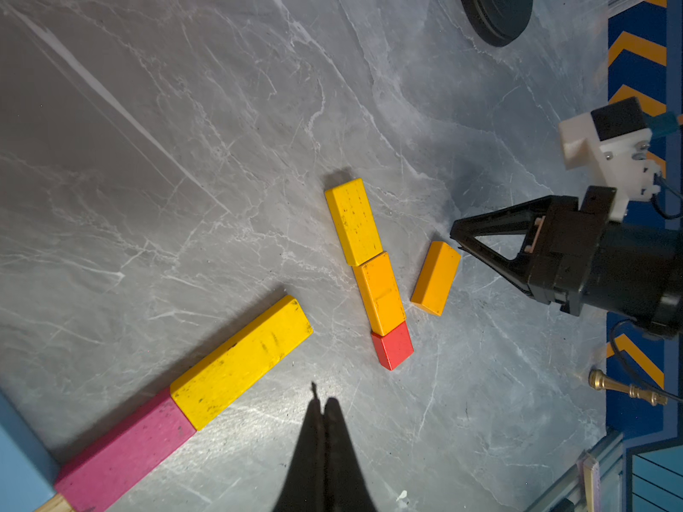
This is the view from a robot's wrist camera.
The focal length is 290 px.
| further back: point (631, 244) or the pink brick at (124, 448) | point (631, 244) |
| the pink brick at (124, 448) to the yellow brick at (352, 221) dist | 7.5 inches |
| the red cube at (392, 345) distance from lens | 9.8 inches |
